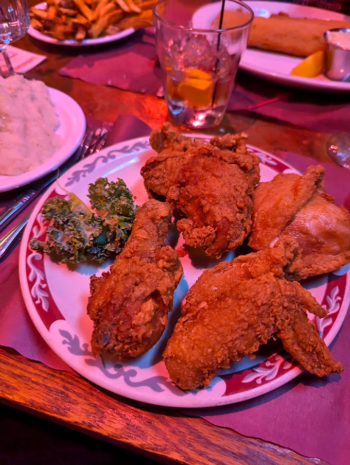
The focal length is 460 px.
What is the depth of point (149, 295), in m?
0.280
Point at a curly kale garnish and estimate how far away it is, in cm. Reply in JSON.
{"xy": [88, 224], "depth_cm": 33.4}
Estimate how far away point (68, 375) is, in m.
0.289
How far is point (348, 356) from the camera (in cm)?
30.2
